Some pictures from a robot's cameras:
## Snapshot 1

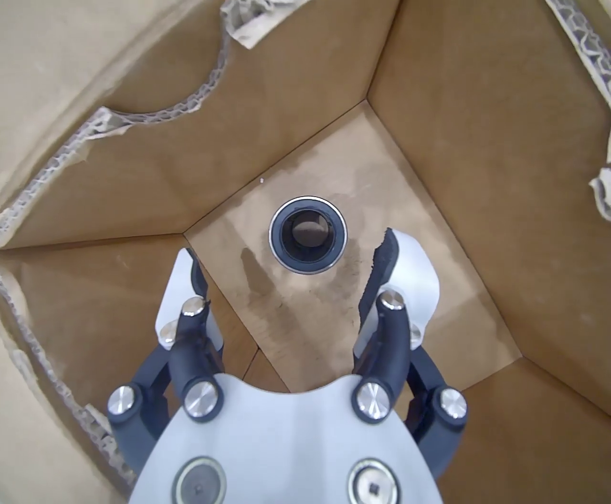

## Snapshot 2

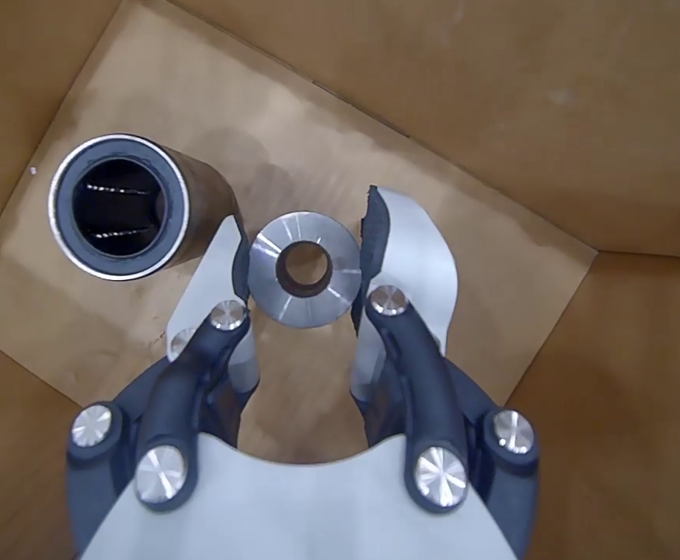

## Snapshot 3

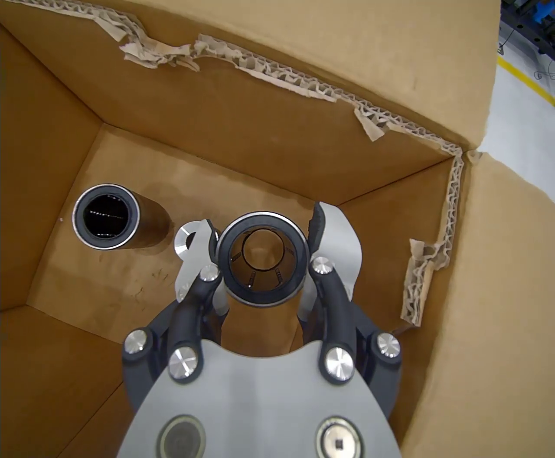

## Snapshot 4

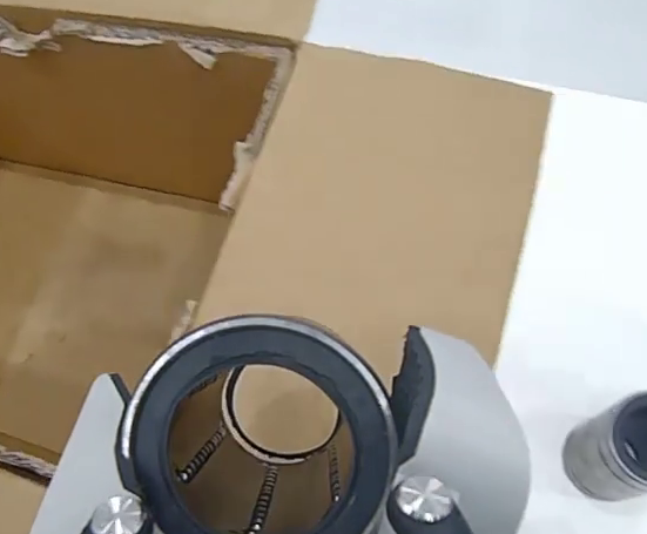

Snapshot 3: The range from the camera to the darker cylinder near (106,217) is 17.0 cm.
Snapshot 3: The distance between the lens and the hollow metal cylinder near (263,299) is 10.6 cm.
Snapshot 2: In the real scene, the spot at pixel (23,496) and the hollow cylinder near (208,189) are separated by 14.5 cm, point to point.
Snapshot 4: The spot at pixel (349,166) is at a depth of 26.0 cm.
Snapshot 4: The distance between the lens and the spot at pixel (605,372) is 36.8 cm.
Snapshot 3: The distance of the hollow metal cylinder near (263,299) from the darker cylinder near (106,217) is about 15.5 cm.
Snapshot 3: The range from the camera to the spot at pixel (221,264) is 10.6 cm.
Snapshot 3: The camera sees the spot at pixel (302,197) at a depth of 24.0 cm.
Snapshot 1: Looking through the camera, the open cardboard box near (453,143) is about 13.2 cm away.
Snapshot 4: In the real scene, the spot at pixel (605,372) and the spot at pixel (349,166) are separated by 23.3 cm, point to point.
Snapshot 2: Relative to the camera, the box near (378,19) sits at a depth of 9.8 cm.
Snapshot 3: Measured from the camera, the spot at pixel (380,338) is 6.7 cm away.
